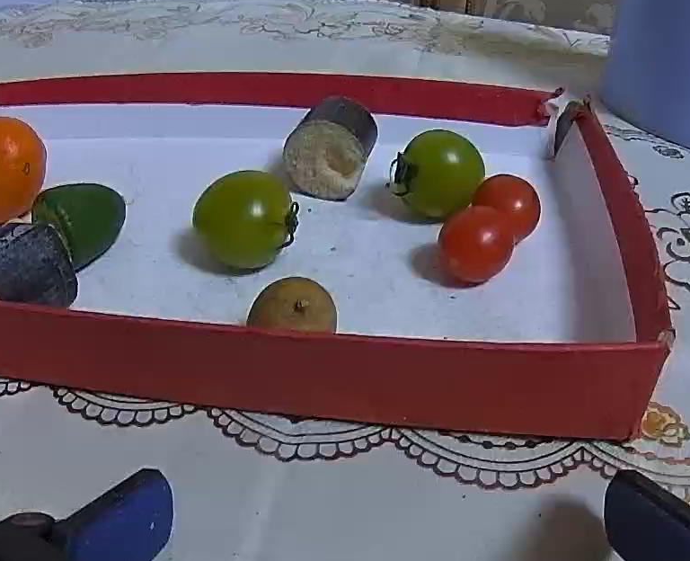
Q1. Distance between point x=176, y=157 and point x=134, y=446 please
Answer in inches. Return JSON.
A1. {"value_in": 7.1}

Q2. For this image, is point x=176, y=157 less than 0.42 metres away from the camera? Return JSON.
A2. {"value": true}

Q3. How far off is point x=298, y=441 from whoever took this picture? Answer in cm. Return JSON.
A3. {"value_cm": 17.6}

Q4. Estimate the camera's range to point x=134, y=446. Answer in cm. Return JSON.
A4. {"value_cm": 17.3}

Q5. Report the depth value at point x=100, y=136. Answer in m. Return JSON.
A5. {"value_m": 0.341}

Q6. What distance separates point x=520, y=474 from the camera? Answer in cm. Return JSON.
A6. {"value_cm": 16.7}

